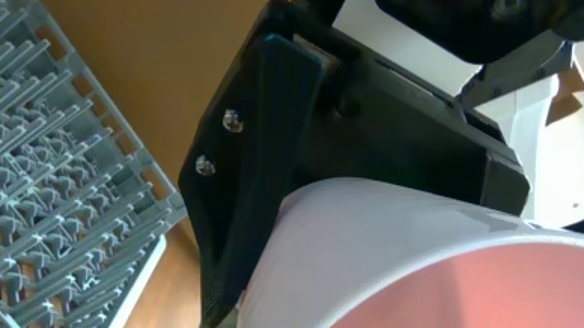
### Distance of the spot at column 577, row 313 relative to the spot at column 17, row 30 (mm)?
About 803mm.

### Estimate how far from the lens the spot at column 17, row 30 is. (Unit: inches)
Roughly 28.1in from the viewpoint.

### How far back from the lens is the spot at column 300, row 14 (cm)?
16.1cm, roughly.

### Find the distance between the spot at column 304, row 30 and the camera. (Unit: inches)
Close to 6.2in.

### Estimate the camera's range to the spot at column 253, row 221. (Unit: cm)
It's about 13.9cm away.

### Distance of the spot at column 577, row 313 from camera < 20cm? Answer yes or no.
yes

